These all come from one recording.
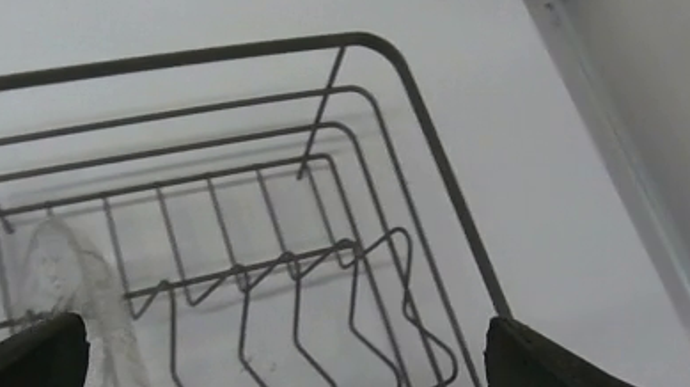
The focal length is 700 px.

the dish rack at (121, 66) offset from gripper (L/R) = 83 mm to the left
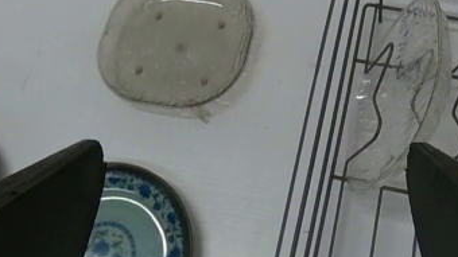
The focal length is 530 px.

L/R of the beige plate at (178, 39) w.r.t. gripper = left
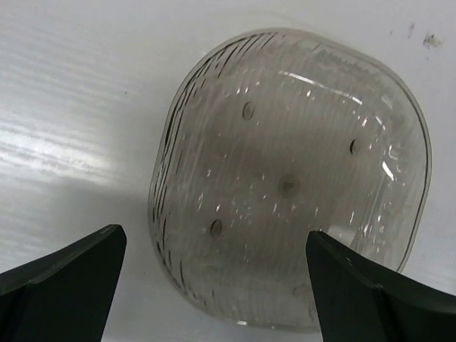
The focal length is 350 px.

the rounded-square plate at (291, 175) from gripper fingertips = 64 mm
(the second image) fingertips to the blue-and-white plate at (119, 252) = 324 mm
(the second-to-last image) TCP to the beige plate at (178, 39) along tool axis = 284 mm
